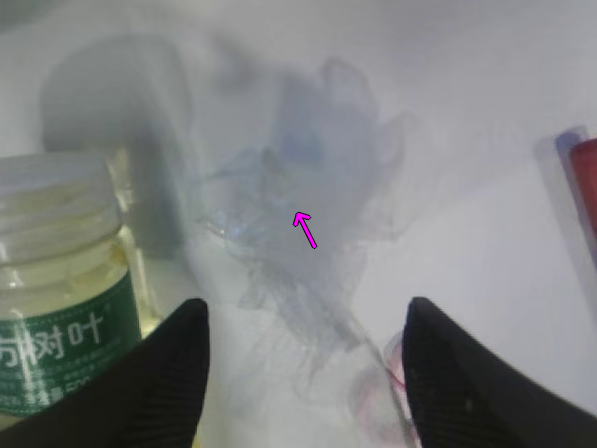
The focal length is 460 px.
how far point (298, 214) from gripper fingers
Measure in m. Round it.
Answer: around 0.05 meters
